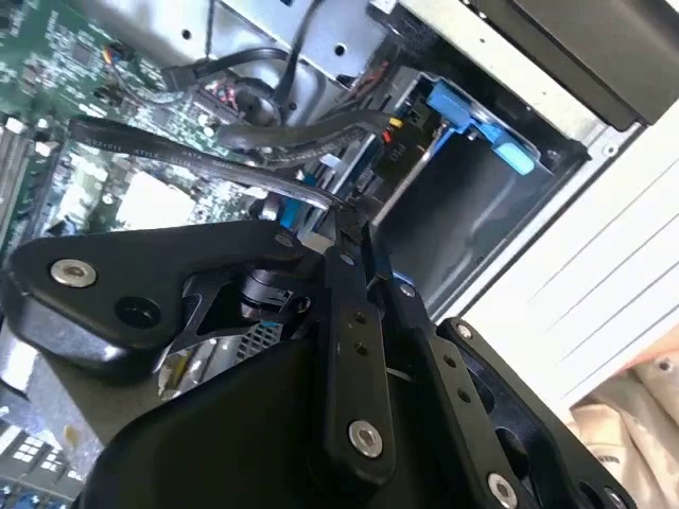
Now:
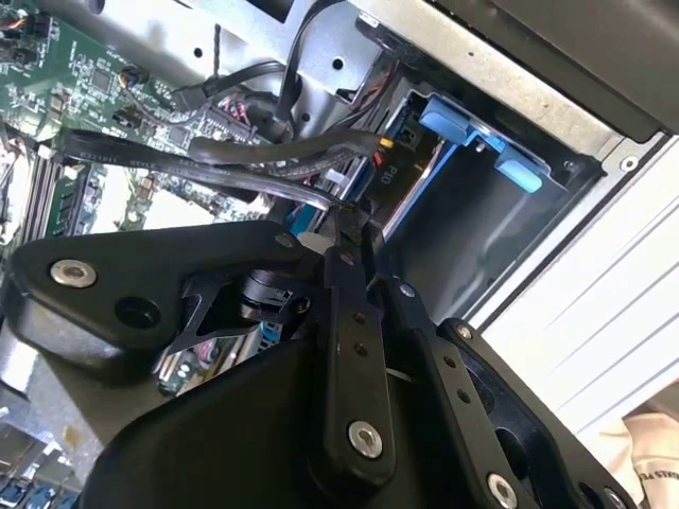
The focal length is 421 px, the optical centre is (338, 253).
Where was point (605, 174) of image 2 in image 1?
[589, 158]
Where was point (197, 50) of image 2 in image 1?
[185, 31]
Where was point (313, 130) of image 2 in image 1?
[299, 119]
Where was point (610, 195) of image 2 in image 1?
[593, 178]
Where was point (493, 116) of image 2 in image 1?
[495, 101]
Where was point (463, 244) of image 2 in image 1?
[448, 229]
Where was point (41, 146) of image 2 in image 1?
[11, 120]
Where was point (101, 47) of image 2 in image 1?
[84, 20]
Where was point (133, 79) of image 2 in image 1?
[119, 55]
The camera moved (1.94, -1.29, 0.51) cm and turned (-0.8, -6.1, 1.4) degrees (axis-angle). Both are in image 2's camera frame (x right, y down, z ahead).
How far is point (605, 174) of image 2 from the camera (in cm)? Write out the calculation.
Match in image 1: (589, 158)
Lens distortion: small
Without the rotation = (589, 158) rotated by (0.8, 6.1, -1.4) degrees = (652, 137)
Disparity in x = 652 - 605 = 47 px
Pixels from centre = 652 - 338 = 314 px
Depth = (focal length * move right - pixels from centre * move ahead) / disparity = (421 * 1.94 - 314 * 0.51) / 47 = (816.74 - 160.14) / 47 = 656.6 / 47 = 14.0 cm
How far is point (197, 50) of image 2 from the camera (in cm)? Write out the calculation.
Match in image 1: (185, 31)
Lens distortion: small
Without the rotation = (185, 31) rotated by (0.8, 6.1, -1.4) degrees = (228, 34)
Disparity in x = 228 - 197 = 31 px
Pixels from centre = 228 - 338 = -110 px
Depth = (focal length * move right - pixels from centre * move ahead) / disparity = (421 * 1.94 - (-110) * 0.51) / 31 = (816.74 - (-56.1)) / 31 = 872.84 / 31 = 28.2 cm
